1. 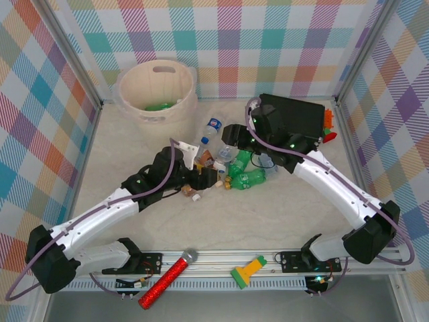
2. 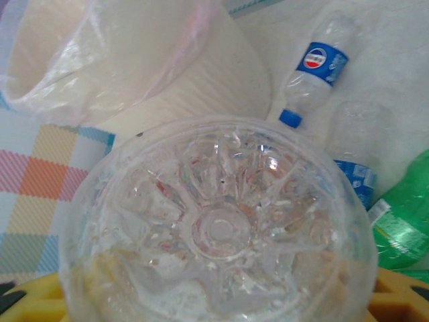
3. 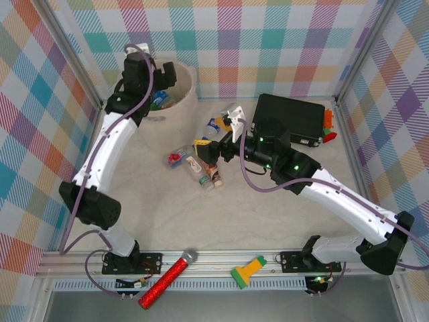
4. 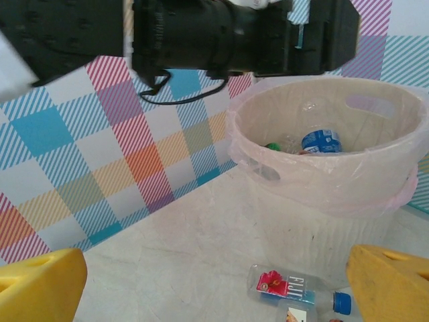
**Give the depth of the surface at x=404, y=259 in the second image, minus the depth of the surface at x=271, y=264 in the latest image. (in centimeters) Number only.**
-26.9

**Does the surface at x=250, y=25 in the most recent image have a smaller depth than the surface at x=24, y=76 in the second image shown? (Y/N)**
Y.

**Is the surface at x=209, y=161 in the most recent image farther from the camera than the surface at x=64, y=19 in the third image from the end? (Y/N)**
Y.

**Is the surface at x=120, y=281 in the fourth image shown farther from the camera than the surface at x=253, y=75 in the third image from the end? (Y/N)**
Y.

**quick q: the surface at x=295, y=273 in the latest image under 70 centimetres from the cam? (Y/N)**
Y.

